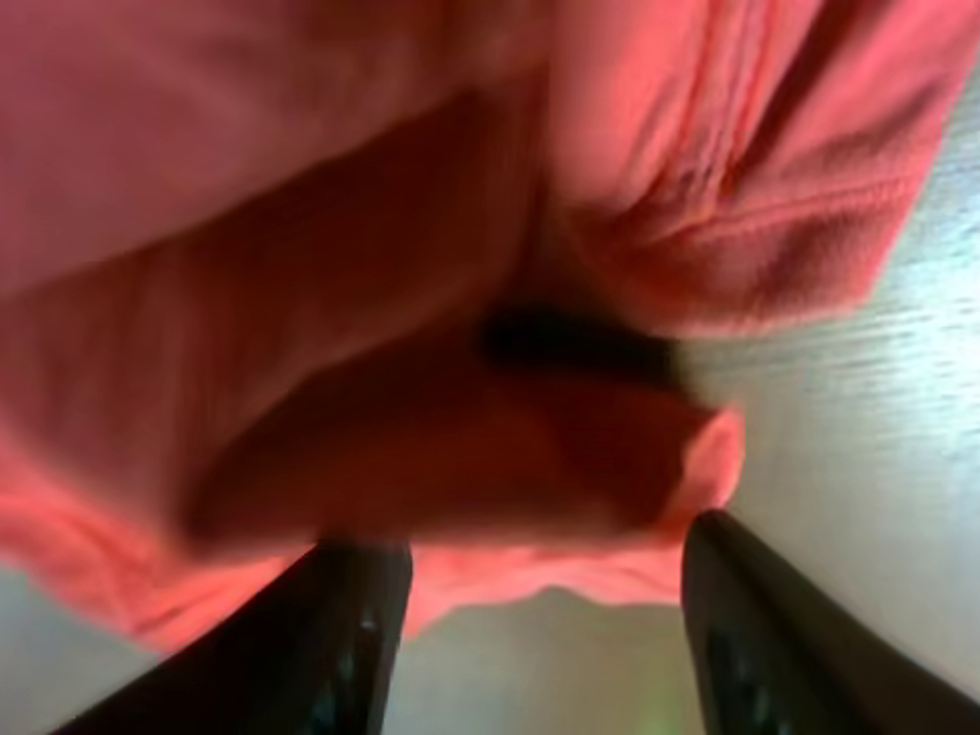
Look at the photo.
The red cloth at (203, 388) within 0.035m of the fingers' ends? Answer in JSON.

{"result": false}

